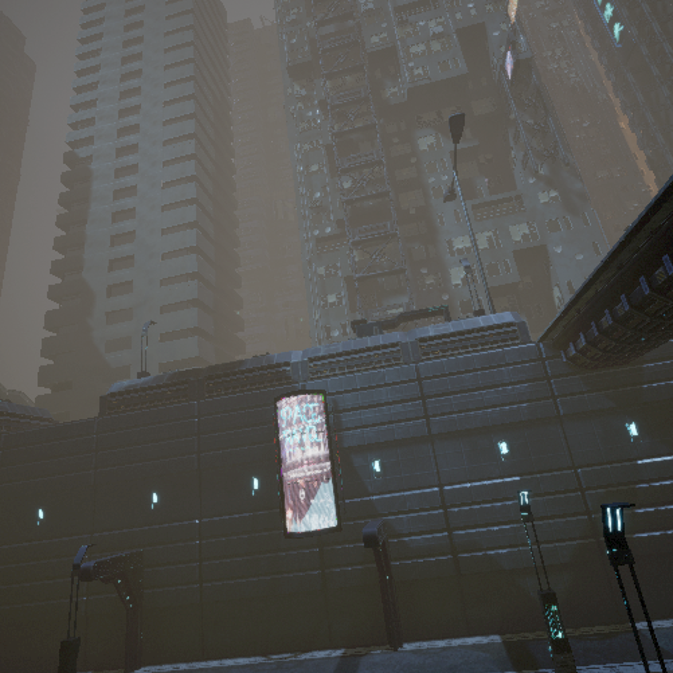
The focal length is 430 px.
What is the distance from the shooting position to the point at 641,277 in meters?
12.6

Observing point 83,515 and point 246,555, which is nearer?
point 246,555

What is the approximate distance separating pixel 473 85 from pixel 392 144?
1055cm

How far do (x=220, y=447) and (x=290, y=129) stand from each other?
4130cm

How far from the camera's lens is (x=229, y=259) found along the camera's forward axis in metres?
54.6

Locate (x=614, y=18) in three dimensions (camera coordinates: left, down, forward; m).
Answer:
(-32.84, -37.60, 49.62)

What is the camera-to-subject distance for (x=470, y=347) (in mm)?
22164

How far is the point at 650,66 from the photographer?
148 ft

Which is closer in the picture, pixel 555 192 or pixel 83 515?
pixel 83 515

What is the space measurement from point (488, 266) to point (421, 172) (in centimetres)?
1190

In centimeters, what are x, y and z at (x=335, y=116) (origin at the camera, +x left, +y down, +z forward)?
(13, -2385, 4609)

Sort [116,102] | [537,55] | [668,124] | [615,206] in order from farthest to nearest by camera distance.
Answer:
[537,55] → [615,206] → [116,102] → [668,124]

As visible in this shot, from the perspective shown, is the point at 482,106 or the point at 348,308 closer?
the point at 348,308

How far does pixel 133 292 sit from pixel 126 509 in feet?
88.7

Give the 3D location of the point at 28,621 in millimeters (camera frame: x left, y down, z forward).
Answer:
(15227, 14095, 21772)

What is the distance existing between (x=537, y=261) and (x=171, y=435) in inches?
1377

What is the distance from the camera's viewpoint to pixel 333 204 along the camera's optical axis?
4092 cm

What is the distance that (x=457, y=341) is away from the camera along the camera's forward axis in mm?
22356

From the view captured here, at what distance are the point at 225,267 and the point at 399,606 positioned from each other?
134ft

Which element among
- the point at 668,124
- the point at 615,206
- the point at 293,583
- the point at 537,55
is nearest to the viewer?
the point at 293,583

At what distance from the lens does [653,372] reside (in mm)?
19635

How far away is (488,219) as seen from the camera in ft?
131

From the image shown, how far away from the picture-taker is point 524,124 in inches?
1627
